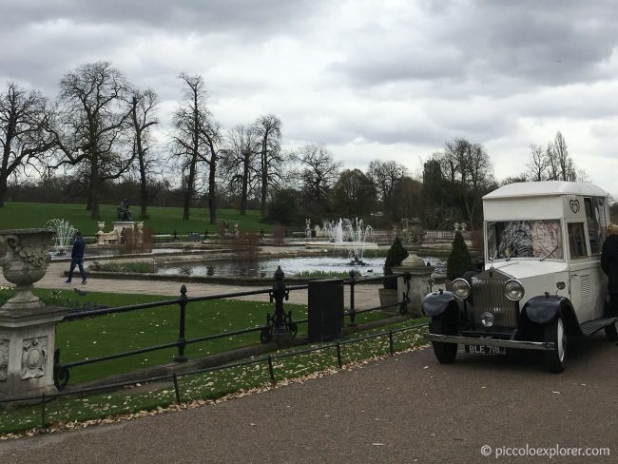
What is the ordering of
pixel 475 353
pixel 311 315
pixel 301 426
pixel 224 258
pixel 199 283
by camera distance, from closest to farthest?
pixel 301 426, pixel 475 353, pixel 311 315, pixel 199 283, pixel 224 258

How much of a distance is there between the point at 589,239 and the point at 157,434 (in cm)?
741

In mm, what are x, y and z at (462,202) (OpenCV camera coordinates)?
(19207, -3746, 74750)

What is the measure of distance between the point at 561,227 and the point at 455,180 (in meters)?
70.5

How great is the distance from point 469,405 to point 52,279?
20.2m

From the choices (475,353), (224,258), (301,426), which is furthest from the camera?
(224,258)

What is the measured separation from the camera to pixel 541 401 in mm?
6465

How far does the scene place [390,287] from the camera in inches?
565

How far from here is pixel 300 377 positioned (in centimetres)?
796

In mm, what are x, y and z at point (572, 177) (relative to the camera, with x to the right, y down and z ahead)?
(29526, -6118, 66875)

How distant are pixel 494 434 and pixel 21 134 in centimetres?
6040

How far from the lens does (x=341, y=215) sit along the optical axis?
77438mm

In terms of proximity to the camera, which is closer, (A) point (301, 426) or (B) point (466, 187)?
(A) point (301, 426)

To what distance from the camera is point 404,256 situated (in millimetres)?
15141

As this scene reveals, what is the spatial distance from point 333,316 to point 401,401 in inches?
171

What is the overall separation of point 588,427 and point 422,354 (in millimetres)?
3917

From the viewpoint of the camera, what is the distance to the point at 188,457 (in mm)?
5035

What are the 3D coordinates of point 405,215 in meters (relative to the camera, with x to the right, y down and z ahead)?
(12.27, -2.12, 76.00)

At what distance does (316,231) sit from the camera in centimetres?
6506

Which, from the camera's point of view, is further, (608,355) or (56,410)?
(608,355)

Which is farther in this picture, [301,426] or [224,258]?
[224,258]

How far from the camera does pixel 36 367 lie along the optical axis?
702 centimetres

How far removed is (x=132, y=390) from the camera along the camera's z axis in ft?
25.1
